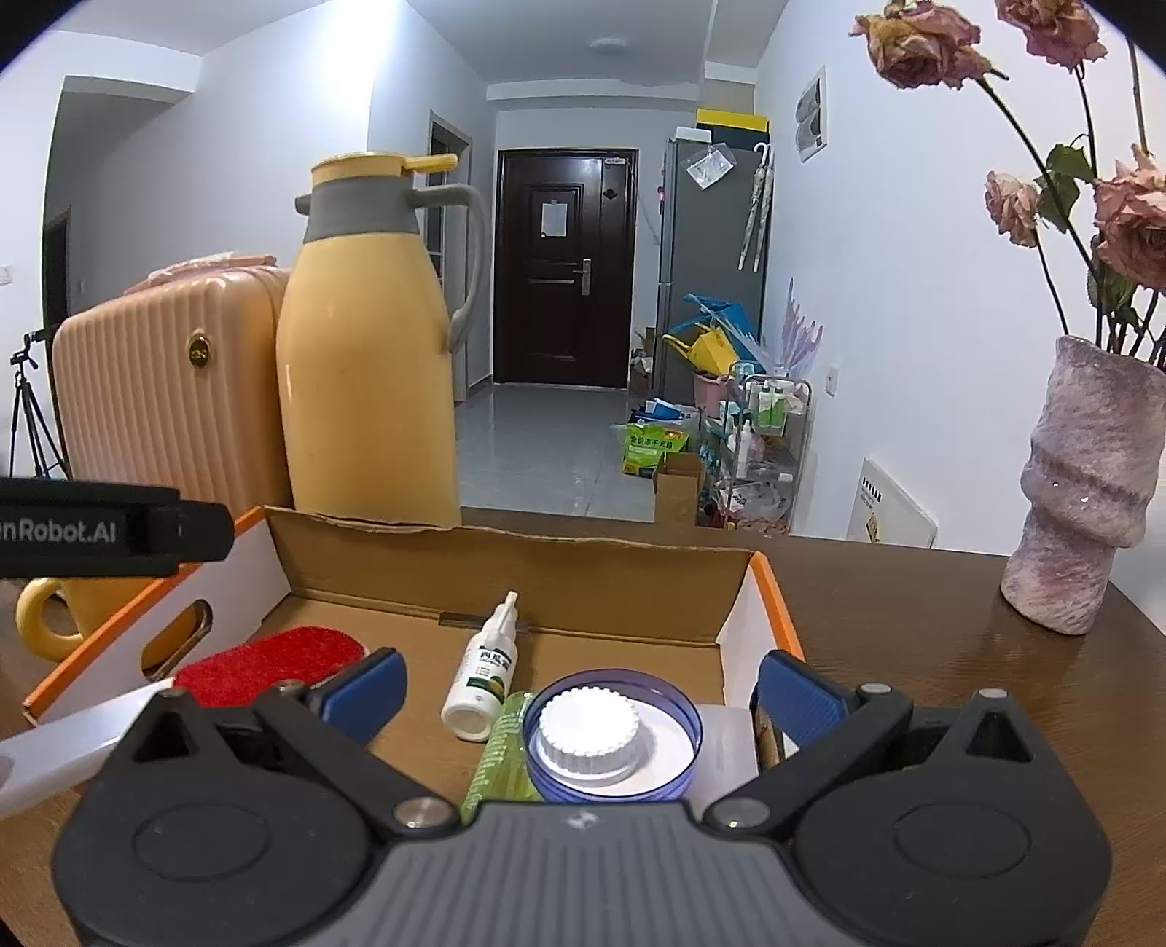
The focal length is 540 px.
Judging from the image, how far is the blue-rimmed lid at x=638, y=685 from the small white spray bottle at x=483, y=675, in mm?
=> The distance of the blue-rimmed lid at x=638, y=685 from the small white spray bottle at x=483, y=675 is about 86 millimeters.
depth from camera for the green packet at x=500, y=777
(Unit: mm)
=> The green packet at x=500, y=777 has a depth from the camera of 199 millimeters.
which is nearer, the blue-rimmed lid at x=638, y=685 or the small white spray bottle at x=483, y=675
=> Depth-wise, of the blue-rimmed lid at x=638, y=685 and the small white spray bottle at x=483, y=675, the nearer is the blue-rimmed lid.
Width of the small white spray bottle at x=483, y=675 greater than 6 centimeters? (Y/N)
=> N.
